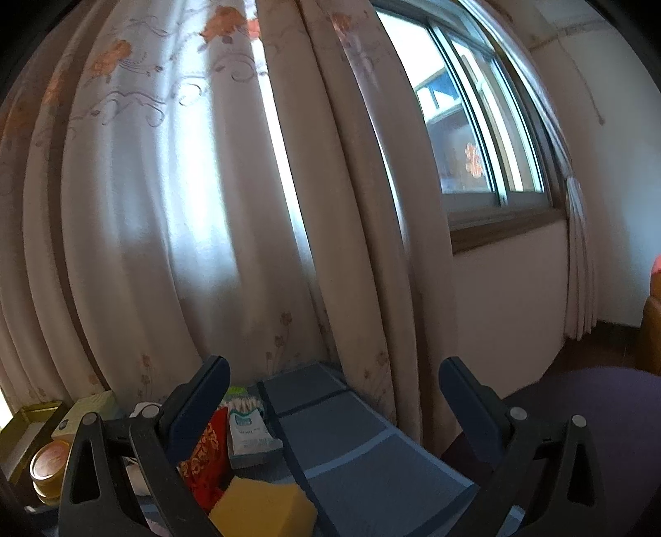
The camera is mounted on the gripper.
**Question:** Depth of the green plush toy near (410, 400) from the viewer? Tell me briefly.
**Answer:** There isn't a green plush toy in this view.

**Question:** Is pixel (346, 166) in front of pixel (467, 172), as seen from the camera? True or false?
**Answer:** true

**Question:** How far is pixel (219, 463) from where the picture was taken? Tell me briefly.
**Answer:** 17.9cm or so.

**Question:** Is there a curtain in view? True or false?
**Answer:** true

